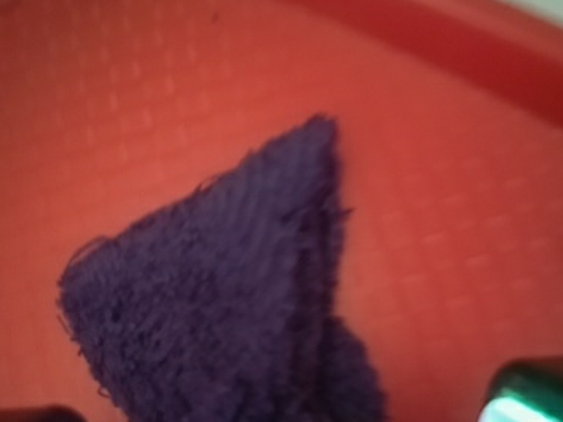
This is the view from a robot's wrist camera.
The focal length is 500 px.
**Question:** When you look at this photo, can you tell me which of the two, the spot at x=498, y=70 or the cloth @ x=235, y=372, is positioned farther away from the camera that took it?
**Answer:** spot at x=498, y=70

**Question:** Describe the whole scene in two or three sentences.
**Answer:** A folded, dark purple cloth with a fuzzy texture and frayed edges lies on a red textured surface, which looks like a tray with a raised rim. Dark objects, probably the gripper's fingertips, poke in at the bottom corners, and the one on the right has a bright greenish shine.

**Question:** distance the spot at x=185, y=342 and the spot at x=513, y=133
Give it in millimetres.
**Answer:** 100

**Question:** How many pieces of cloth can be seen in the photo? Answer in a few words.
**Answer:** Just one

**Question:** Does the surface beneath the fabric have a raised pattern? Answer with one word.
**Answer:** Yes

